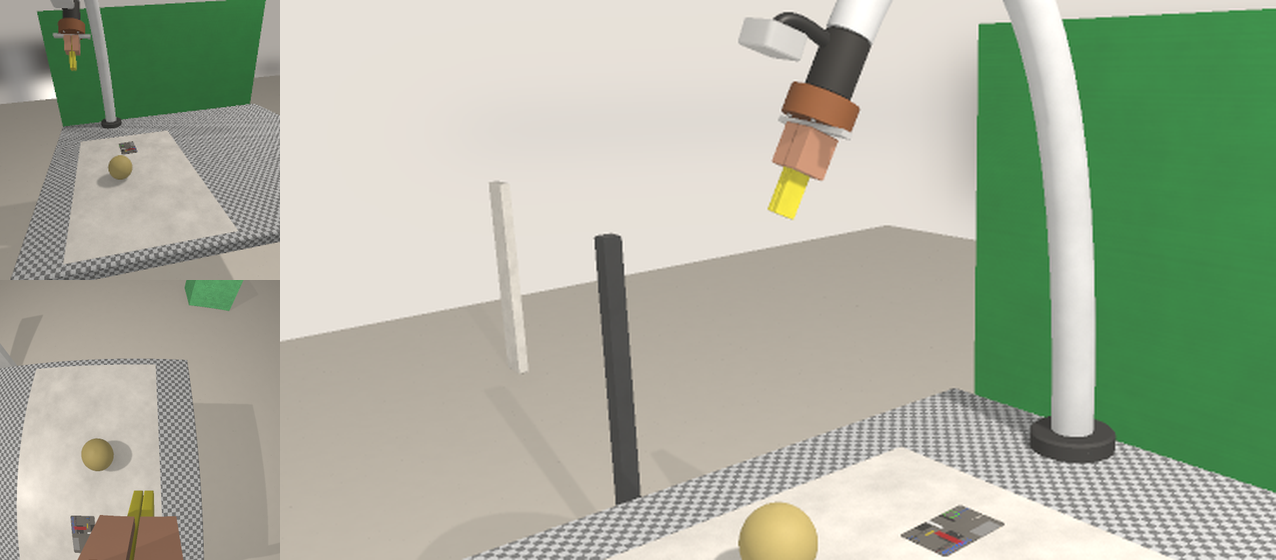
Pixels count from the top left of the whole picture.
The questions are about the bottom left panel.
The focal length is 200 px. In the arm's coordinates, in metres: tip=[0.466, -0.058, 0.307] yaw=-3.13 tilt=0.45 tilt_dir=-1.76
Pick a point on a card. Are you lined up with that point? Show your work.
Card: pixel (81, 530)
Going straight down, the gripper lands at: (141, 494)
Offset right in the image: about -0.128 m
Offset up in the image: about -0.086 m
Image right, in the arm's axes = (cos(yaw), sin(yaw)) = (cos(-3.13), sin(-3.13)) = (-1.000, -0.012)
Image up, in the arm's axes = (-sin(yaw), cos(yaw)) = (0.012, -1.000)
Move = offset right * image right + offset up * image up = -0.128 * (-1.000, -0.012) + (-0.086) * (0.012, -1.000) = (0.127, 0.088) m
New position = tip + move = (0.466, -0.058) + (0.127, 0.088) = (0.593, 0.030) m
Length of the move = sqrt(0.127^2 + 0.088^2) = 0.155 m
Lined up (within 0.02 m)? 0.155 >= 0.02, so no
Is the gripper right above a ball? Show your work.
Ball: pixel (97, 454)
Going straight down, the gripper lands at: (141, 494)
Offset right in the image: about -0.081 m
Offset up in the image: about 0.074 m
Image right, in the arm's axes = (cos(yaw), sin(yaw)) = (cos(-3.13), sin(-3.13)) = (-1.000, -0.012)
Image up, in the arm's axes = (-sin(yaw), cos(yaw)) = (0.012, -1.000)
Move = offset right * image right + offset up * image up = -0.081 * (-1.000, -0.012) + 0.074 * (0.012, -1.000) = (0.082, -0.073) m
New position = tip + move = (0.466, -0.058) + (0.082, -0.073) = (0.548, -0.131) m
Length of the move = sqrt(0.082^2 + (-0.073)^2) = 0.110 m
Lined up (within 0.02 m)? 0.110 >= 0.02, so no
